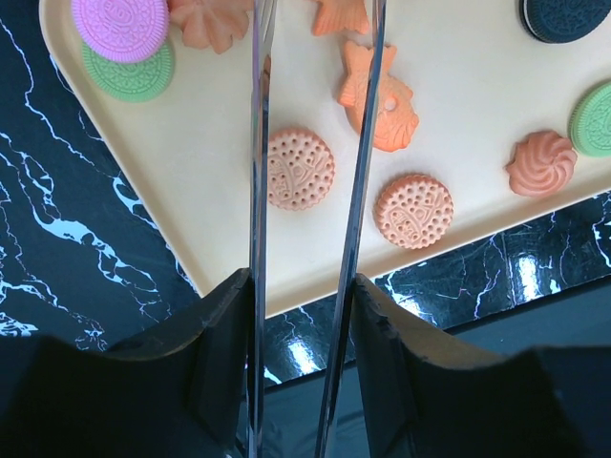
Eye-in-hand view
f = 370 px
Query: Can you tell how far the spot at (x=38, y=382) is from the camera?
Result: 3.4 centimeters
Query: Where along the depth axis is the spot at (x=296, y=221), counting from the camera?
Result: 24.1 centimeters
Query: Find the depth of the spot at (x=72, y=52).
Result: 18.8 centimeters
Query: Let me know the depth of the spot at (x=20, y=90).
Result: 20.1 centimeters
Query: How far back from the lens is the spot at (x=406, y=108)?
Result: 20.2 centimeters
